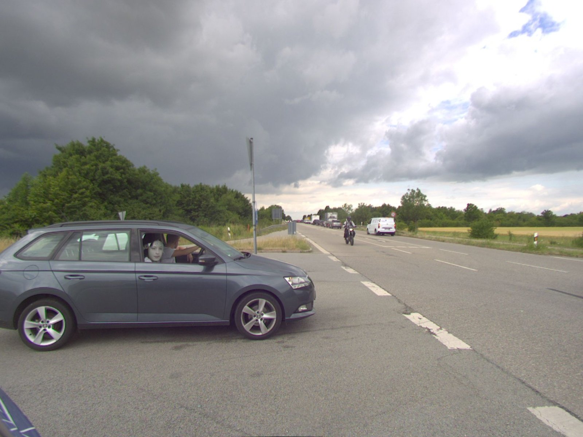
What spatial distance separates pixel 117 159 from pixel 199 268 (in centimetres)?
3437

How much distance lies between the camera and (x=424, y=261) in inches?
534

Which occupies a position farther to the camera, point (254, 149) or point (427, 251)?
point (427, 251)

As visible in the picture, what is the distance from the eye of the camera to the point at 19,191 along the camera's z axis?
97.7 ft

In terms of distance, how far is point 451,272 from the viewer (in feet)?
35.2

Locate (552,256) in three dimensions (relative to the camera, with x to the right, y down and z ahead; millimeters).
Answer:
(12299, 1738, 17334)

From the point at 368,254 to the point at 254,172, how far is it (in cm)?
939

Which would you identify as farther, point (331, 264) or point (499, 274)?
point (331, 264)

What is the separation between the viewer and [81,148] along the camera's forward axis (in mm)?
35346

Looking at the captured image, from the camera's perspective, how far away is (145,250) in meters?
4.45

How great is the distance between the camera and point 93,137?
35647 mm

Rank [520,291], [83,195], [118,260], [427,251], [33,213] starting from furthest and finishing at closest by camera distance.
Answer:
[83,195]
[33,213]
[427,251]
[520,291]
[118,260]

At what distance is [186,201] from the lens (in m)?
42.9

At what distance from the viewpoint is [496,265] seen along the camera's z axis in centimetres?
1273

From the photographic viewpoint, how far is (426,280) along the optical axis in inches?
358

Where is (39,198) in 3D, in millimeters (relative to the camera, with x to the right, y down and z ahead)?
(-20890, -1608, 29783)

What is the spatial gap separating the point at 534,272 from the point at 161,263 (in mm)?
11074

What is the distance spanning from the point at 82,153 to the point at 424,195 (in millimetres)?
45742

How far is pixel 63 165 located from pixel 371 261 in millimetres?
32011

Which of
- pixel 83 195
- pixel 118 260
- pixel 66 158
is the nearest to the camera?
pixel 118 260

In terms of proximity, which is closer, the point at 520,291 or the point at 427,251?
the point at 520,291

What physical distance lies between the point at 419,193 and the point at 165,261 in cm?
5385

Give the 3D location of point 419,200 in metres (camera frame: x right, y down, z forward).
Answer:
(18.79, -2.53, 53.69)
